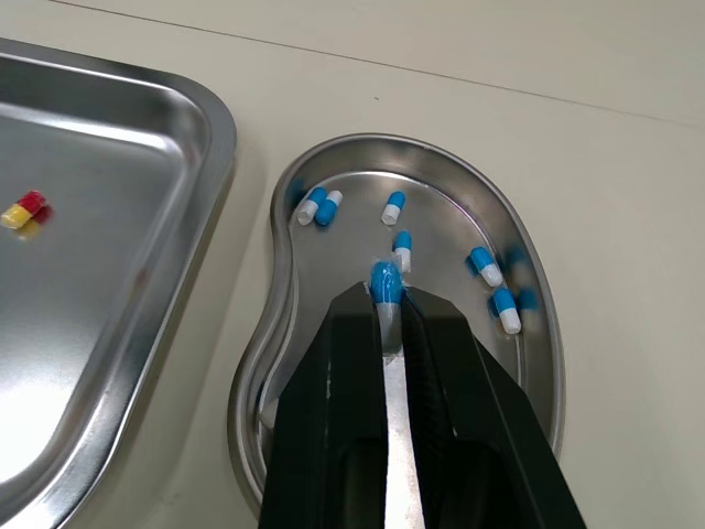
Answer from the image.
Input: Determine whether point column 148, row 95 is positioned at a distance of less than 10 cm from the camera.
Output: Nope.
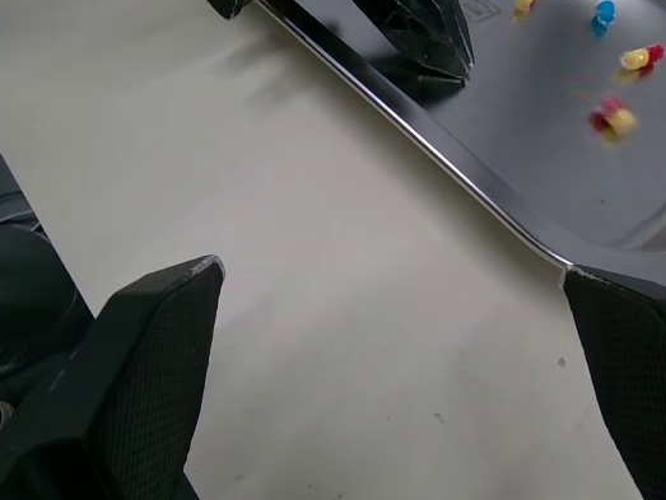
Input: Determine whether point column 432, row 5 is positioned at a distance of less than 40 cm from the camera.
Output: Yep.
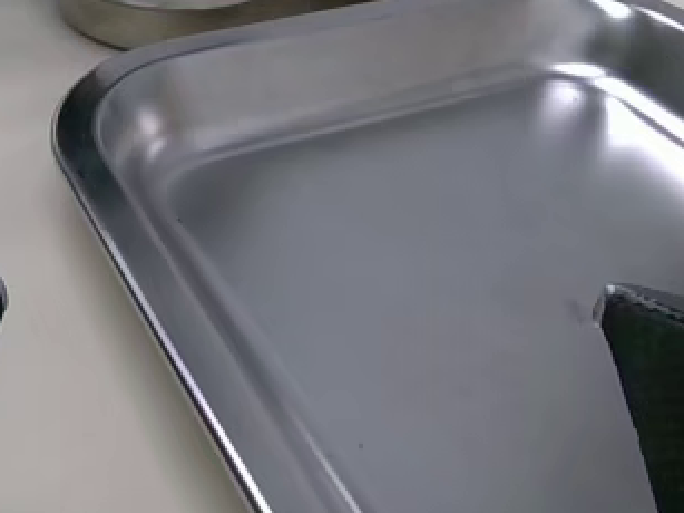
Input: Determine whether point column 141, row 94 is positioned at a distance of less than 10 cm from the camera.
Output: Nope.
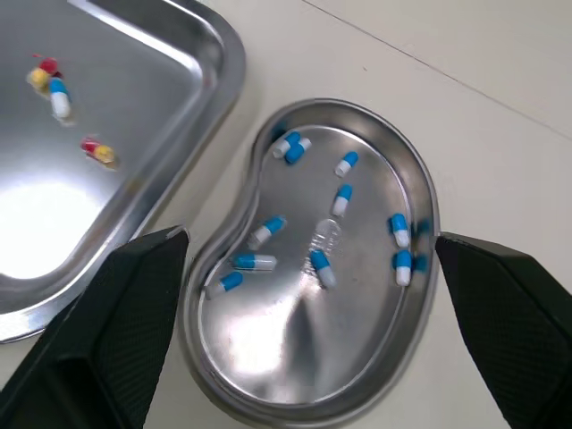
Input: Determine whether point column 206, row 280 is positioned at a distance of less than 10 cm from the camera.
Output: Nope.
